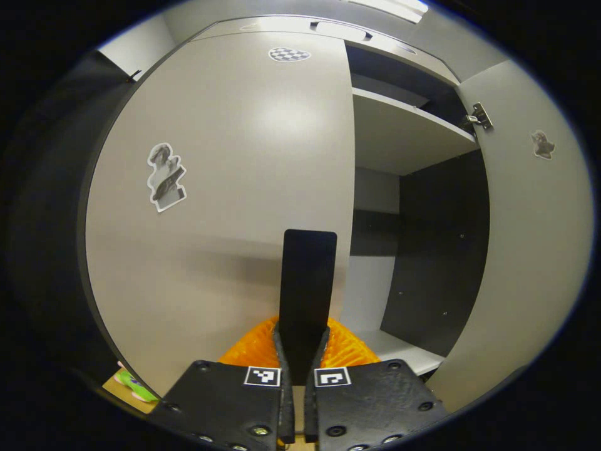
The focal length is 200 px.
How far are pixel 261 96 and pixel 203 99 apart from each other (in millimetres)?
56

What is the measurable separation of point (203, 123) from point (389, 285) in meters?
0.520

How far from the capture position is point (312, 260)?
0.109 meters

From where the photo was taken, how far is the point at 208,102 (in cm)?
13.4

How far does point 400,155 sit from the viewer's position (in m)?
0.324

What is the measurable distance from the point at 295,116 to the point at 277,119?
1.5cm

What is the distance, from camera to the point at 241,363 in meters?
0.074

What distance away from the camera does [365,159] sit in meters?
0.375

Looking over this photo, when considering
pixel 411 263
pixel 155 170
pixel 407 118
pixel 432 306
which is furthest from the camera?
pixel 411 263

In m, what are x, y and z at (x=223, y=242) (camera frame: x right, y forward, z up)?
(-0.056, 0.138, -0.014)

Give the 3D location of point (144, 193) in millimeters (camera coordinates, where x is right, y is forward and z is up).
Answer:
(-130, 128, 31)

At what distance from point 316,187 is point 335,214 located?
2.7 cm

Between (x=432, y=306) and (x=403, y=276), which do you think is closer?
(x=432, y=306)

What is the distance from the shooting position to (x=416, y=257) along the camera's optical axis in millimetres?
374

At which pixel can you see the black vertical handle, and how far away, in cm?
(307, 276), 10.9 cm

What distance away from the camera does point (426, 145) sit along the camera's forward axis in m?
0.256

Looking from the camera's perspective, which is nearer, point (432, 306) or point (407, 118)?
point (407, 118)

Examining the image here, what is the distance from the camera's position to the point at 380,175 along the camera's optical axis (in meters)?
0.434
